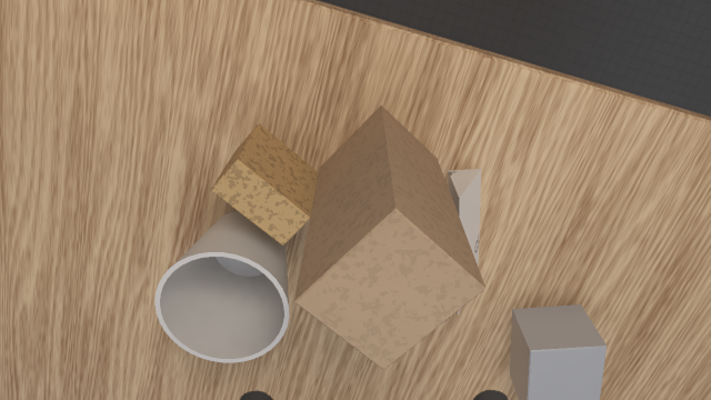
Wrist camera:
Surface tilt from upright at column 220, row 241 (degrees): 9
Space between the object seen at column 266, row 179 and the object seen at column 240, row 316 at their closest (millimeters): 15
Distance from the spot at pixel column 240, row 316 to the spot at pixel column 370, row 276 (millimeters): 180
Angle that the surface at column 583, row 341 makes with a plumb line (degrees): 1
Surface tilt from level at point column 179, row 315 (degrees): 81
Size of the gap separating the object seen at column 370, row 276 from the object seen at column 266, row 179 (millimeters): 3
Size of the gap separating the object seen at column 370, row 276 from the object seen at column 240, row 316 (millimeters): 42
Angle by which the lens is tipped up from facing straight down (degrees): 24
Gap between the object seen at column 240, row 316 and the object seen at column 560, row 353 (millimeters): 172
